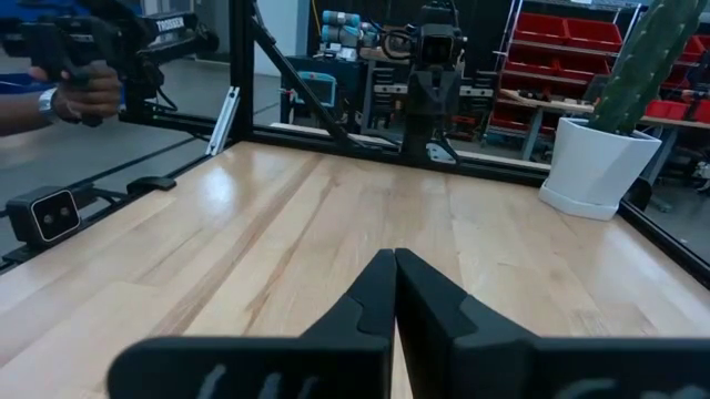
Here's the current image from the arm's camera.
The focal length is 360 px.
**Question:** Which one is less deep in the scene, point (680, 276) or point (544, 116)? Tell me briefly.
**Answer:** Looks like point (680, 276).

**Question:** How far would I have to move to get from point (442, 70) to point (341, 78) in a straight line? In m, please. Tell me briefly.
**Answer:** Straight line: 2.26 metres.

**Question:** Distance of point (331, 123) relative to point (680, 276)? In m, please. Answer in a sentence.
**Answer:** I'd say 0.58 metres.

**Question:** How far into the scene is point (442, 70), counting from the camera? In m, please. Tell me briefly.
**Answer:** Somewhere near 0.51 metres.

